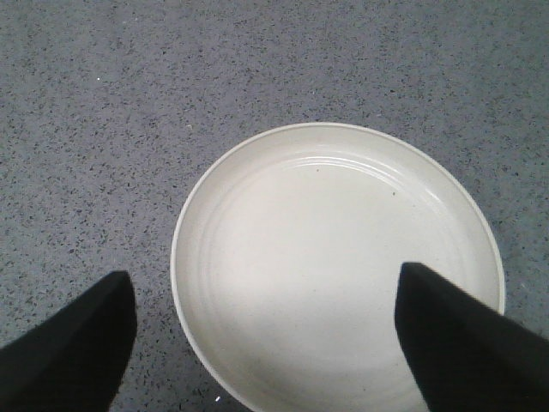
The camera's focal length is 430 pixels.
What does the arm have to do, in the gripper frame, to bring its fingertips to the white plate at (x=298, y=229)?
right 0.026 m, down 0.060 m and forward 0.157 m
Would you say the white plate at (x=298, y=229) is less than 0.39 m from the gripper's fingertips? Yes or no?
yes
